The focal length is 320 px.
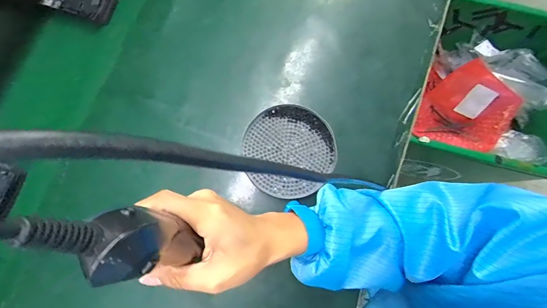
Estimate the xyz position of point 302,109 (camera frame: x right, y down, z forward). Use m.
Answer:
(0.036, -0.055, 0.393)

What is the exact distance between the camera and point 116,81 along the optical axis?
418 millimetres

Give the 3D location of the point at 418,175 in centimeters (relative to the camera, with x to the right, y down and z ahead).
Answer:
(35.8, 5.2, 77.9)

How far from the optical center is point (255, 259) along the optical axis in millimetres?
254

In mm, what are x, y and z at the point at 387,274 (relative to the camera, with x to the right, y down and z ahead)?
(122, 128, 337)

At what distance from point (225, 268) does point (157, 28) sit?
0.337 metres

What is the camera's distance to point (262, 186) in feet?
1.256

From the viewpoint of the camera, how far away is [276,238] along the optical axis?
0.279m

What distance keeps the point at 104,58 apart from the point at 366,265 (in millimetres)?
413

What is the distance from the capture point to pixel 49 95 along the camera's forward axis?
1.339ft

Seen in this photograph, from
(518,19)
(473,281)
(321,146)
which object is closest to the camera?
(473,281)

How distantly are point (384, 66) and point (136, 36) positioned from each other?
1.099ft

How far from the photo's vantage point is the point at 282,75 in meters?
0.416

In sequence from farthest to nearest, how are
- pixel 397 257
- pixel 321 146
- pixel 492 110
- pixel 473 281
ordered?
pixel 492 110 → pixel 321 146 → pixel 397 257 → pixel 473 281

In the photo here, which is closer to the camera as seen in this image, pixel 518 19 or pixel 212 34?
pixel 212 34

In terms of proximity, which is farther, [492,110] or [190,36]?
[492,110]

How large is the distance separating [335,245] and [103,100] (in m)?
0.342

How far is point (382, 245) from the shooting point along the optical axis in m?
0.322

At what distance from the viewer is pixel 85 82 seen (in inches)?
16.28

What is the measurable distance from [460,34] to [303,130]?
0.462 m

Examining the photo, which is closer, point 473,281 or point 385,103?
point 473,281

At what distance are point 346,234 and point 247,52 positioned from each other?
269mm

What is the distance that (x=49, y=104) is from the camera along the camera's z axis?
15.97 inches
